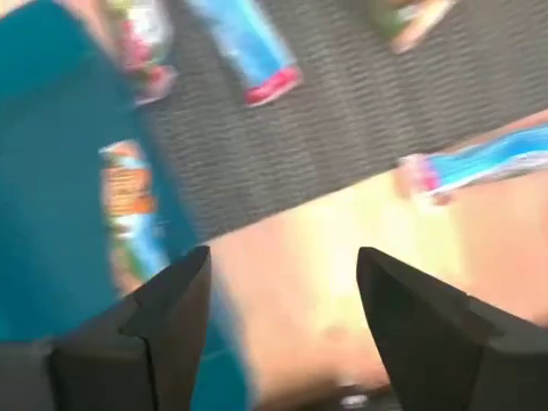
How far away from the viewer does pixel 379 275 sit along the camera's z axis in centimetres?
8.9

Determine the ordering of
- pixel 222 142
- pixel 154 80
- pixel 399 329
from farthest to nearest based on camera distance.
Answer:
pixel 222 142 → pixel 154 80 → pixel 399 329

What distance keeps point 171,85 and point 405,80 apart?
160 mm

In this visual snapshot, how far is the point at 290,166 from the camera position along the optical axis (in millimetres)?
261

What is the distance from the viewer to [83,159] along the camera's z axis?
0.828 ft

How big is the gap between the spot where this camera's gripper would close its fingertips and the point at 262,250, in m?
0.160

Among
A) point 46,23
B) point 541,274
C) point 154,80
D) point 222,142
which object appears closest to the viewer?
point 46,23

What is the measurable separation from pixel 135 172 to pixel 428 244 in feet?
0.693

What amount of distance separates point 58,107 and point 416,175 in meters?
0.256

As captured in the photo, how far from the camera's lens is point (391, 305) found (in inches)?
3.29

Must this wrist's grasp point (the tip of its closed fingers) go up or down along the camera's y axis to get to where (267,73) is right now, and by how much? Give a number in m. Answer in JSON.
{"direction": "up", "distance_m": 0.103}

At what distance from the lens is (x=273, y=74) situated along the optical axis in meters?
0.238

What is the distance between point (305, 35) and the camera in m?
0.249

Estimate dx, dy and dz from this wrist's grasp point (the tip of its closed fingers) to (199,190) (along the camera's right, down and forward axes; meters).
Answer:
(-0.055, -0.029, 0.150)

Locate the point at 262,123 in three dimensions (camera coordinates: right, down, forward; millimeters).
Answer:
(-9, -57, 255)

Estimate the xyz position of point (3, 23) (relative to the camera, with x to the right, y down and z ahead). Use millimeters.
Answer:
(-142, -96, 180)

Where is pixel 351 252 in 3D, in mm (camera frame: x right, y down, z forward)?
(55, 34, 272)

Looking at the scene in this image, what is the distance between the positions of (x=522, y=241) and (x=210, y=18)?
0.874 ft

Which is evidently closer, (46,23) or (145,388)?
(145,388)

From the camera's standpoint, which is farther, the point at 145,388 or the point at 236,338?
the point at 236,338

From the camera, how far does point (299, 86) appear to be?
0.831 ft

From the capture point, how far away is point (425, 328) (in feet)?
0.233

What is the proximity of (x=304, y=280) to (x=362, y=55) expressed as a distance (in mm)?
162

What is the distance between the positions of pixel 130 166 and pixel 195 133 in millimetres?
50

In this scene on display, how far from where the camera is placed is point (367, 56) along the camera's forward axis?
25.3cm

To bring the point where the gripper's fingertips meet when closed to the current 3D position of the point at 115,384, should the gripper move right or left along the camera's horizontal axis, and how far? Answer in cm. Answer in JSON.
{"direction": "left", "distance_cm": 2.2}

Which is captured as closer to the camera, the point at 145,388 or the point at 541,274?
the point at 145,388
